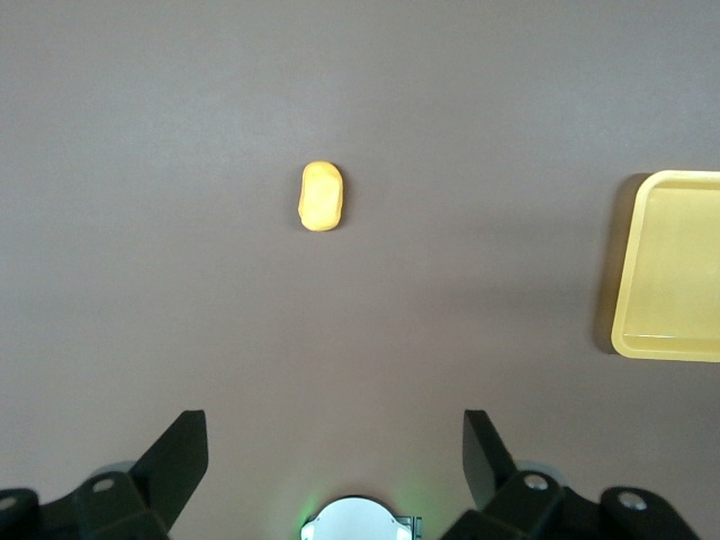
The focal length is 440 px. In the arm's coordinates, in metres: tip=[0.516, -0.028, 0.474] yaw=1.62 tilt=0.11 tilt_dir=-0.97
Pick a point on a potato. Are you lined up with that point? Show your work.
Potato: pixel (321, 197)
Spot straight below the gripper: (386, 270)
Error right in the image ≈ -0.081 m
Error up in the image ≈ 0.104 m
Image right, in the arm's axes = (cos(yaw), sin(yaw)) = (cos(1.62), sin(1.62)) = (-0.049, 0.999)
Image up, in the arm's axes = (-sin(yaw), cos(yaw)) = (-0.999, -0.049)
Move = error right × image right + error up × image up = -0.081 × (-0.049, 0.999) + 0.104 × (-0.999, -0.049) = (-0.100, -0.086) m
Target = tip + move = (0.516, -0.028) + (-0.100, -0.086) = (0.416, -0.114) m
Distance to move = √((-0.100)² + (-0.086)²) = 0.132 m
Lined up (within 0.02 m)? 0.132 ≥ 0.02, so no
